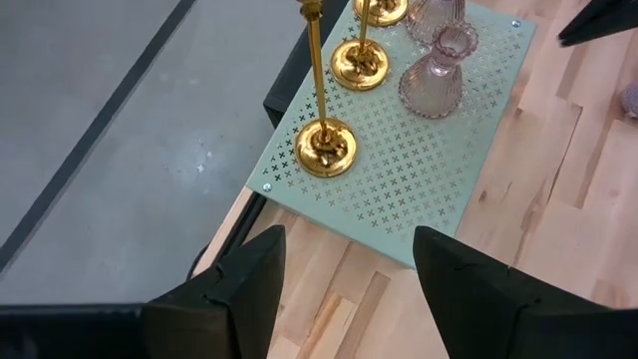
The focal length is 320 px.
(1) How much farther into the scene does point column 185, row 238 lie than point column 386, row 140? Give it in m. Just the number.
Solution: 0.95
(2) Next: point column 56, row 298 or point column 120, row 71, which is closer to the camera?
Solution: point column 56, row 298
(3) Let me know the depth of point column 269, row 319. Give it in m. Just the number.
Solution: 0.09
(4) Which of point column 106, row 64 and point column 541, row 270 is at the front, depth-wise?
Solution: point column 541, row 270
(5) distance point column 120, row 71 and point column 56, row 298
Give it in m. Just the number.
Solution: 1.03
